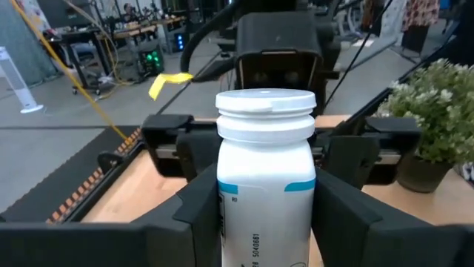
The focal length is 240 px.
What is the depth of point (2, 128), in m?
3.153
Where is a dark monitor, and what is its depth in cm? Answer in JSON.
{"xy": [61, 15], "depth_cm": 376.9}
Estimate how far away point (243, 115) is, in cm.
7.9
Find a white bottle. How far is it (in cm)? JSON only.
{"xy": [265, 122], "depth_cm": 7.8}
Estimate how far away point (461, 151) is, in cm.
32.2
